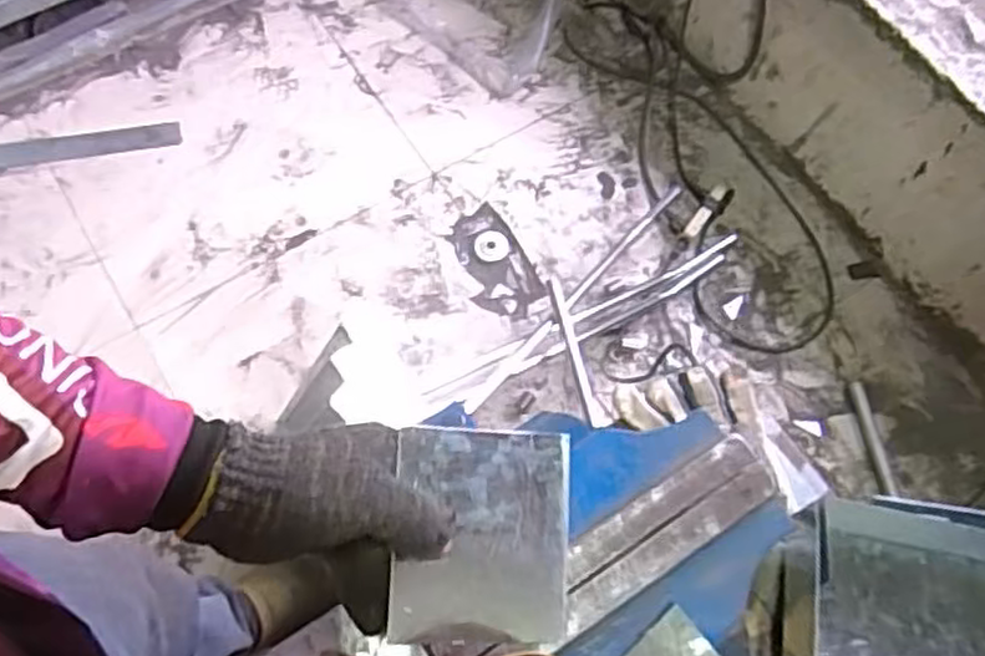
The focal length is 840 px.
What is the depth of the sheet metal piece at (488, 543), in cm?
45.4
